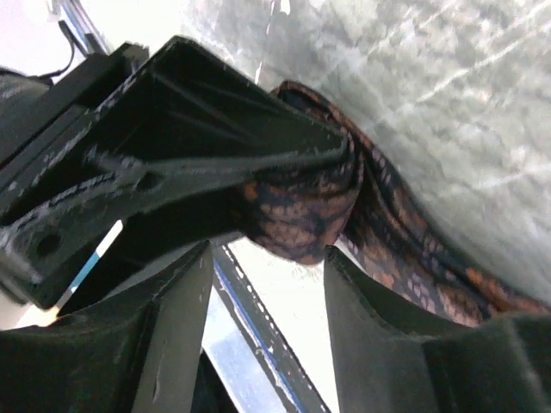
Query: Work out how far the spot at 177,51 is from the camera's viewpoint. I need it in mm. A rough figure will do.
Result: about 145 millimeters
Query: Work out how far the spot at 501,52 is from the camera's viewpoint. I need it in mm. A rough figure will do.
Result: about 98 millimeters
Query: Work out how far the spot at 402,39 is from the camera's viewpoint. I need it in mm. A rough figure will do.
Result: about 122 millimeters
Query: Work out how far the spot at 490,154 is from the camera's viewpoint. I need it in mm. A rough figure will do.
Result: about 112 millimeters
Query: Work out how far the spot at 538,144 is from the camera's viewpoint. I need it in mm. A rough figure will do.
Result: about 100 millimeters
